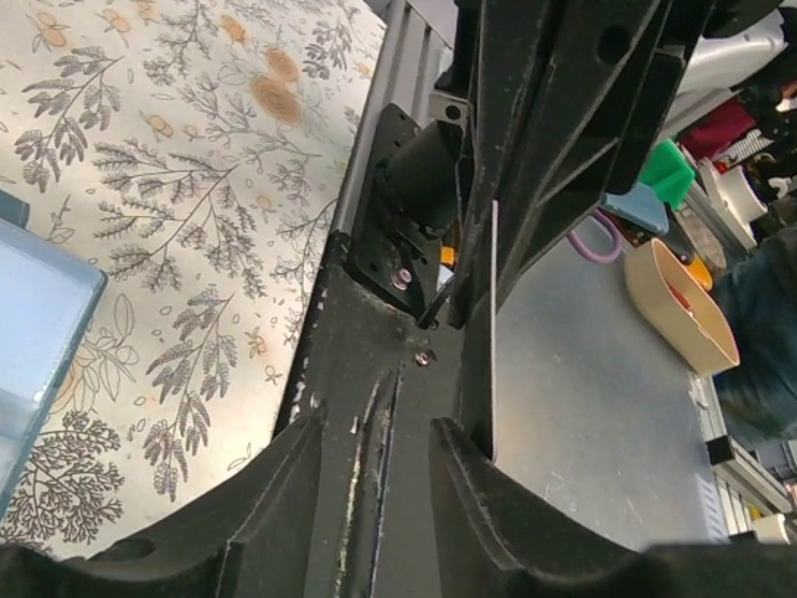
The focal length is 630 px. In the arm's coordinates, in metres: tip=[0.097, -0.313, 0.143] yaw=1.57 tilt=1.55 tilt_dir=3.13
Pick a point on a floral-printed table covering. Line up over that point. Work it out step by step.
Floral-printed table covering: pixel (146, 105)
Spot straight below the gripper: (137, 568)
Error right in the picture ≈ -0.059 m
Error up in the picture ≈ 0.229 m
Picture right, in the arm's axes = (cos(yaw), sin(yaw)) = (cos(1.57), sin(1.57)) = (0.001, 1.000)
Picture up, in the arm's axes = (-sin(yaw), cos(yaw)) = (-1.000, 0.001)
Move = error right · picture right + error up · picture up = -0.059 · (0.001, 1.000) + 0.229 · (-1.000, 0.001) = (-0.229, -0.059) m
Goal = tip + move = (0.097, -0.313) + (-0.229, -0.059) = (-0.132, -0.372) m
Distance to move = √((-0.229)² + (-0.059)²) = 0.236 m
Lined up to begin with (within 0.02 m)? 0.236 ≥ 0.02, so no
